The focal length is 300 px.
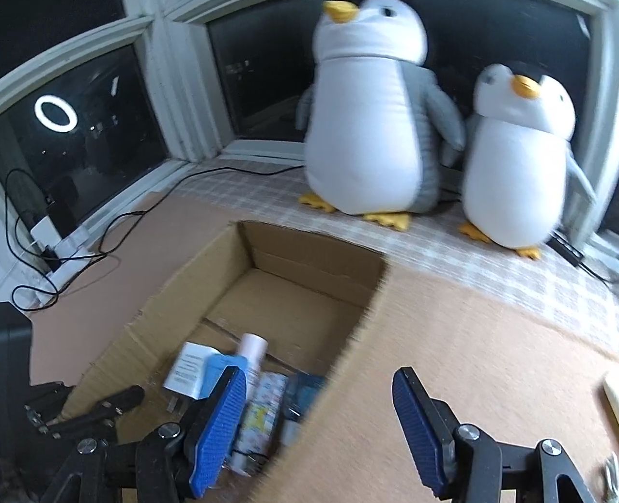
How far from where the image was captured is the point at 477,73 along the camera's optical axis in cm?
29.5

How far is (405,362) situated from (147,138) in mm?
663

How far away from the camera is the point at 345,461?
0.169 metres

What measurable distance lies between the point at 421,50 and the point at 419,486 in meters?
0.394

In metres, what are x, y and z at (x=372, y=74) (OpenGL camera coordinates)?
(0.063, 0.187, -0.268)

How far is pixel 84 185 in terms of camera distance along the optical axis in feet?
1.566

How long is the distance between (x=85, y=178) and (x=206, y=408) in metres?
0.616

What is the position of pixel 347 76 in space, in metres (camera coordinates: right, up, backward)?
(0.038, 0.191, -0.282)

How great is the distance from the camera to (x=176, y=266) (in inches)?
14.27

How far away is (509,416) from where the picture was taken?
0.545ft

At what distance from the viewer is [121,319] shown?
306 mm

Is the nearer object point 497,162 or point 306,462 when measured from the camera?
point 306,462

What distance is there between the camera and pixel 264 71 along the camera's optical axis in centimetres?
58.0

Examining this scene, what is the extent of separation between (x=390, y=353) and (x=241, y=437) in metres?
0.136

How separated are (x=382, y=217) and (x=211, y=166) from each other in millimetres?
409

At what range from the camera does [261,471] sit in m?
0.160

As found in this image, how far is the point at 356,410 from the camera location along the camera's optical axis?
0.647 feet

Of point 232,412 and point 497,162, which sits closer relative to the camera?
point 232,412

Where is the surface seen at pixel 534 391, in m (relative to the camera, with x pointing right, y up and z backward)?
(0.188, -0.108, -0.174)

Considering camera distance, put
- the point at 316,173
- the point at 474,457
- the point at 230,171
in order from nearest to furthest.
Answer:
the point at 474,457, the point at 316,173, the point at 230,171

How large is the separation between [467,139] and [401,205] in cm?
11.4

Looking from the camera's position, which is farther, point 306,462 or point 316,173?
point 316,173

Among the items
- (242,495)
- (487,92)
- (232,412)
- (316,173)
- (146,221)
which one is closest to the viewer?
(232,412)
